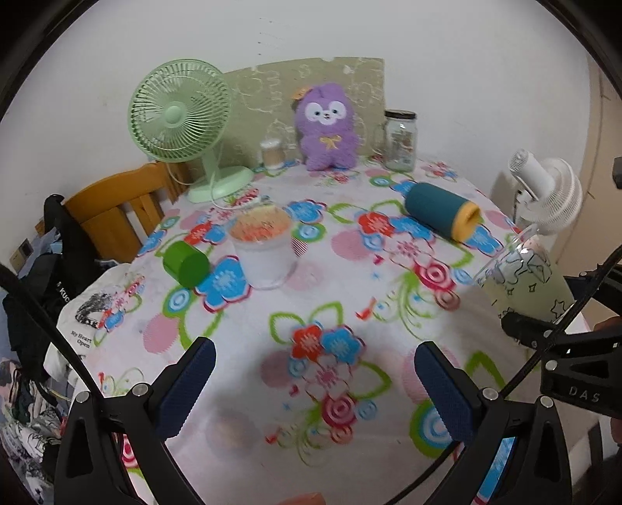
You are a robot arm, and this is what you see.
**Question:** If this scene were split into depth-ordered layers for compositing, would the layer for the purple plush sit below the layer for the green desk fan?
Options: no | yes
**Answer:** yes

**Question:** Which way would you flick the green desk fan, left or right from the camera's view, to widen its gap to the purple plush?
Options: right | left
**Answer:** left

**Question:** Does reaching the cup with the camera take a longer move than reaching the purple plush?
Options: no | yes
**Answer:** no

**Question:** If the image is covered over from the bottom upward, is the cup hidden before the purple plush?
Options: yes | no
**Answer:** yes

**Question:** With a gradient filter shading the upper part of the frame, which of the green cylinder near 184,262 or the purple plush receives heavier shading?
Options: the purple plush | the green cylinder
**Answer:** the purple plush

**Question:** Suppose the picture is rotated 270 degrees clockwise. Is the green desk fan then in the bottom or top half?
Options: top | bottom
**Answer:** bottom

